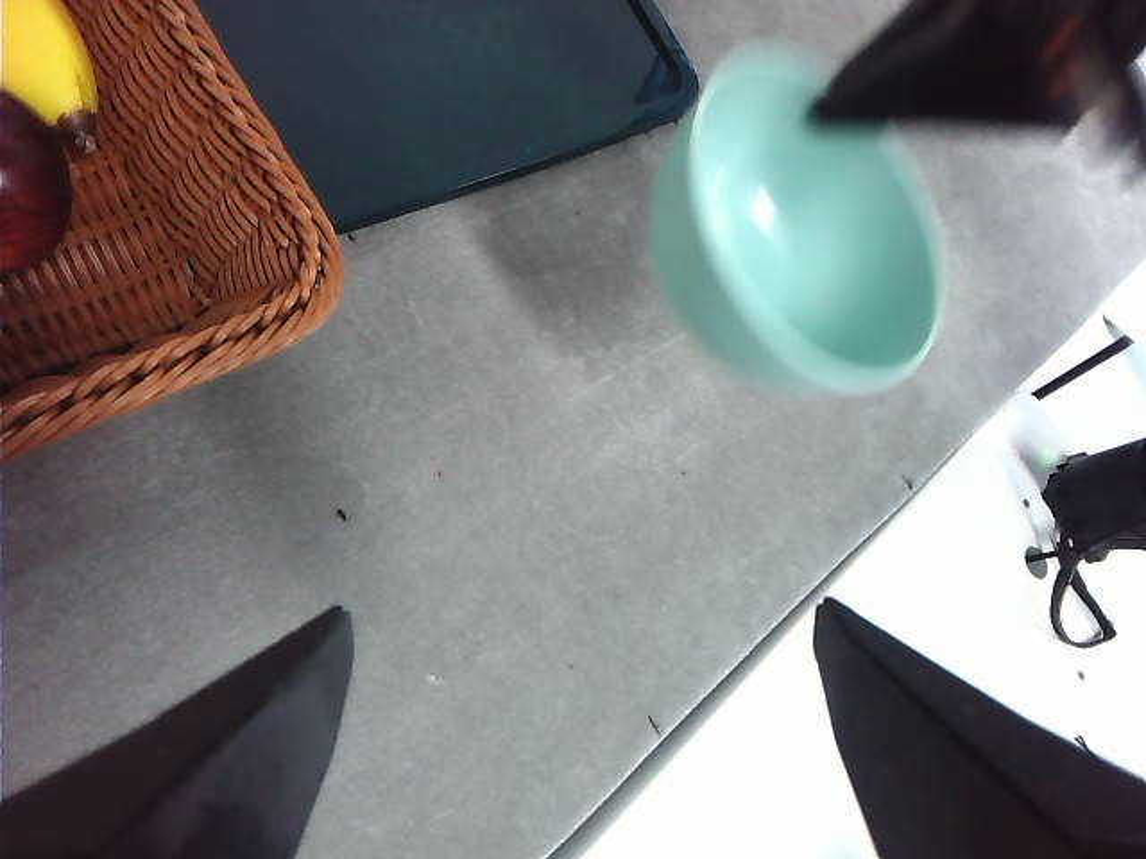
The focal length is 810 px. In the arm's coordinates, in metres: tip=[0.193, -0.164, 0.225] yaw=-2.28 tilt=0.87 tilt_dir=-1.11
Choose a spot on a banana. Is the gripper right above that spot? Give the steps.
Banana: pixel (43, 54)
Spot straight below the gripper: (353, 728)
Error right in the image ≈ -0.134 m
Error up in the image ≈ 0.200 m
Image right, in the arm's axes = (cos(yaw), sin(yaw)) = (cos(-2.28), sin(-2.28)) = (-0.651, -0.759)
Image up, in the arm's axes = (-sin(yaw), cos(yaw)) = (0.759, -0.651)
Move = error right × image right + error up × image up = -0.134 × (-0.651, -0.759) + 0.200 × (0.759, -0.651) = (0.239, -0.028) m
New position = tip + move = (0.193, -0.164) + (0.239, -0.028) = (0.432, -0.192) m
Length of the move = √(0.239² + (-0.028)²) = 0.241 m
Lined up (within 0.02 m)? 0.241 ≥ 0.02, so no
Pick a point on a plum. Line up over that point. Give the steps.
Plum: pixel (27, 179)
Spot straight below the gripper: (353, 728)
Error right in the image ≈ -0.124 m
Error up in the image ≈ 0.148 m
Image right, in the arm's axes = (cos(yaw), sin(yaw)) = (cos(-2.28), sin(-2.28)) = (-0.651, -0.759)
Image up, in the arm's axes = (-sin(yaw), cos(yaw)) = (0.759, -0.651)
Move = error right × image right + error up × image up = -0.124 × (-0.651, -0.759) + 0.148 × (0.759, -0.651) = (0.193, -0.002) m
New position = tip + move = (0.193, -0.164) + (0.193, -0.002) = (0.386, -0.166) m
Length of the move = √(0.193² + (-0.002)²) = 0.193 m
Lined up to begin with (within 0.02 m)? 0.193 ≥ 0.02, so no
